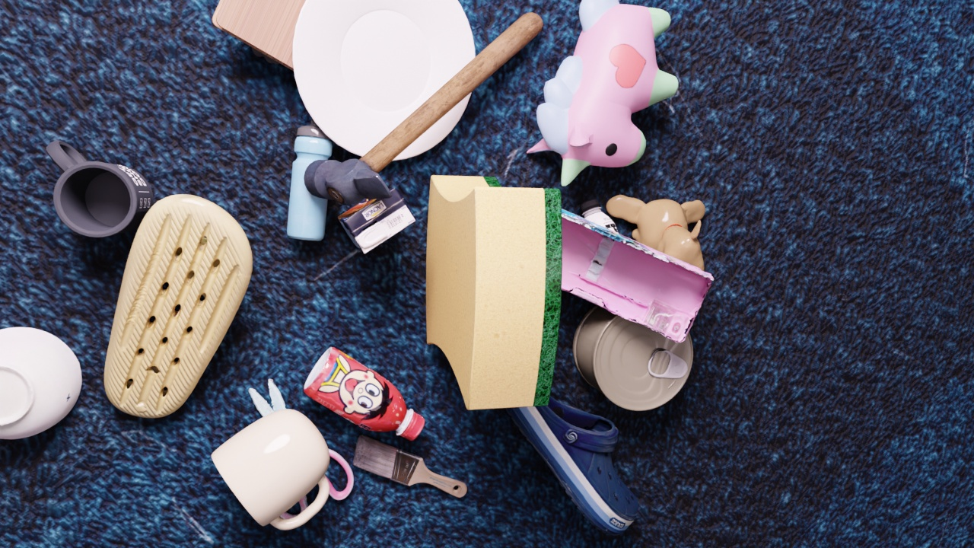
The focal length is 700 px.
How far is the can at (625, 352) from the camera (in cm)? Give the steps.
Edge pixels: (572, 345), (687, 380)
True span parallel to the image plane ≈ 14.6 cm
Apparent span = √((687 - 572)² + (380 - 345)²) = 120 px
Distance from the camera = focal length · true span / apparent span = 700 · 14.6 / 120 = 85.2 cm
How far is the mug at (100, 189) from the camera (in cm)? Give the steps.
Edge pixels: (47, 152), (154, 194)
True span parallel to the image plane ≈ 11.3 cm
Apparent span = √((154 - 47)² + (194 - 152)²) = 115 px
Distance from the camera = focal length · true span / apparent span = 700 · 11.3 / 115 = 68.8 cm
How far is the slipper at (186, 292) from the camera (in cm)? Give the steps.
Edge pixels: (211, 202), (140, 417)
True span parallel to the image plane ≈ 23.5 cm
Apparent span = √((211 - 140)² + (417 - 202)²) = 226 px
Distance from the camera = focal length · true span / apparent span = 700 · 23.5 / 226 = 72.8 cm
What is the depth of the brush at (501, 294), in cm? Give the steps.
Edge pixels: (493, 177), (493, 409)
True span parallel to the image plane ≈ 23.4 cm
Apparent span = 409 - 177 = 232 px
Distance from the camera = focal length · true span / apparent span = 700 · 23.4 / 232 = 70.6 cm
